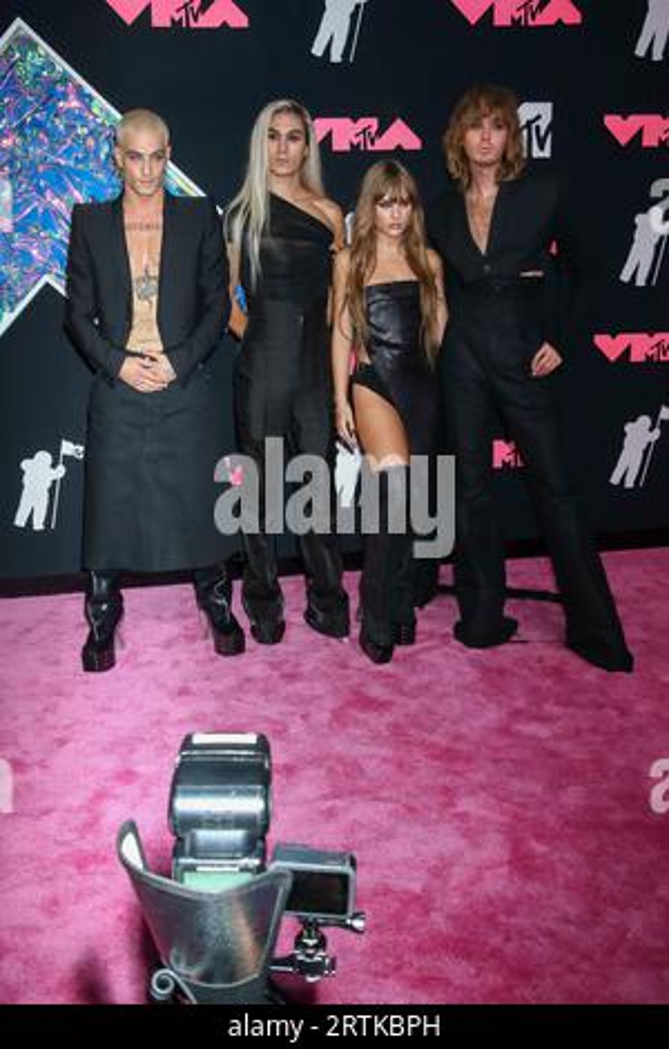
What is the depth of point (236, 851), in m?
1.554
